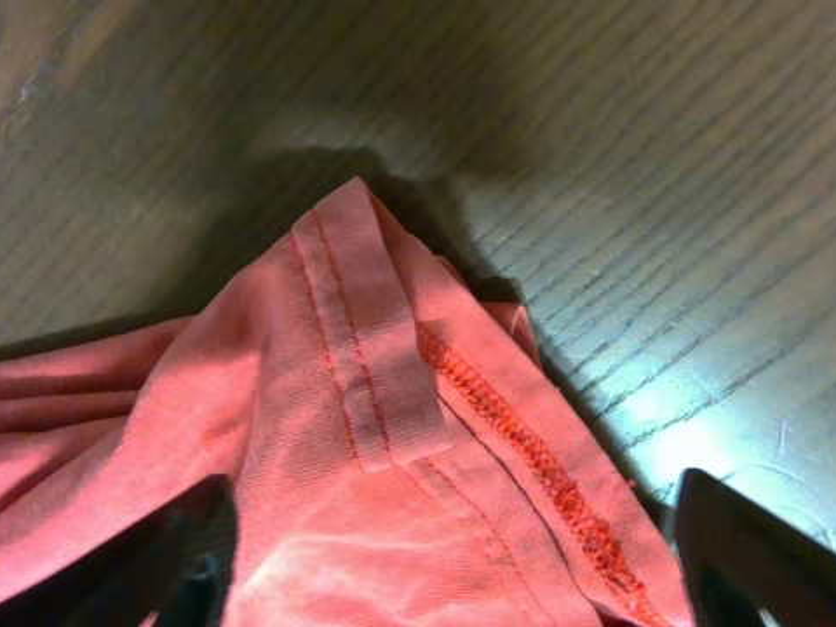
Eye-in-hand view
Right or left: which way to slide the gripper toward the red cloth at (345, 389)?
Easy: left.

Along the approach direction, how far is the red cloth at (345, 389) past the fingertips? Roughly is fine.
Looks like 2 centimeters.

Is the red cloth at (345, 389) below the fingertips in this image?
No.

